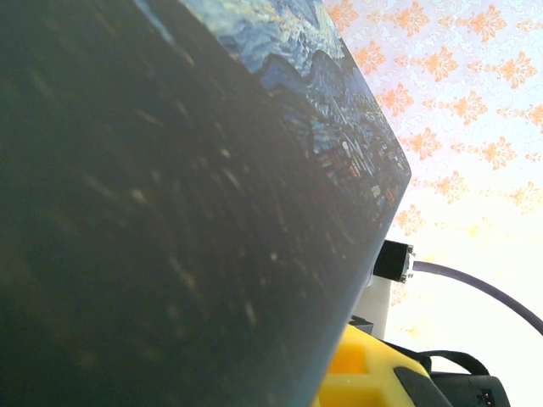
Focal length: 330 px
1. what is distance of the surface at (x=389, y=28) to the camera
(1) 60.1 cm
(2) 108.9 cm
1
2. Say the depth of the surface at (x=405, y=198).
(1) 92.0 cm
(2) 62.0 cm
2
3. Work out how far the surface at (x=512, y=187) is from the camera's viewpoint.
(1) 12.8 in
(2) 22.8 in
2
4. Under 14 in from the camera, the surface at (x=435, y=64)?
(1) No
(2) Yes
1
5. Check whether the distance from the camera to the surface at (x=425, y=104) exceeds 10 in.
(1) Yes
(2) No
1
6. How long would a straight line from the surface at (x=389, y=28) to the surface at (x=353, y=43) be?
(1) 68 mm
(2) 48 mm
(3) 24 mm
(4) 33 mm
1
